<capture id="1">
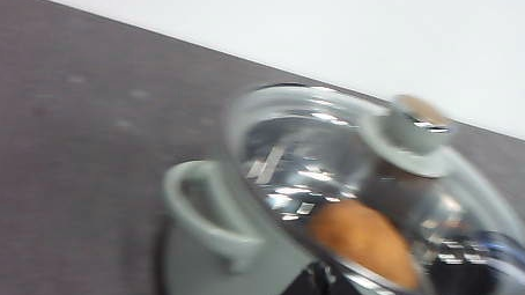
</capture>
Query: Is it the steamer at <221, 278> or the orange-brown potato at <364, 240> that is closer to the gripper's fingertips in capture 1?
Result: the steamer
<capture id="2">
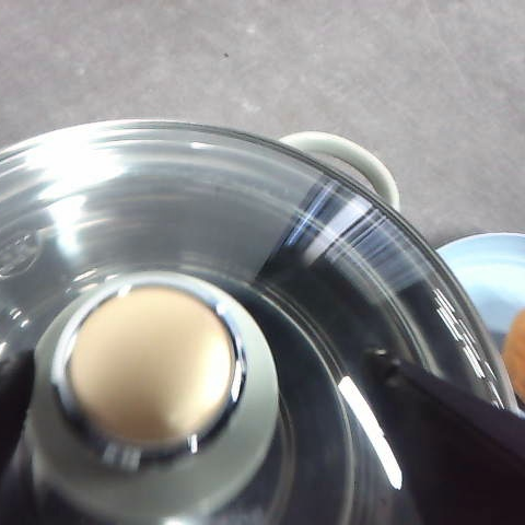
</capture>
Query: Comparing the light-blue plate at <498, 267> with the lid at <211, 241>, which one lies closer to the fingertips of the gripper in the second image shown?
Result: the lid
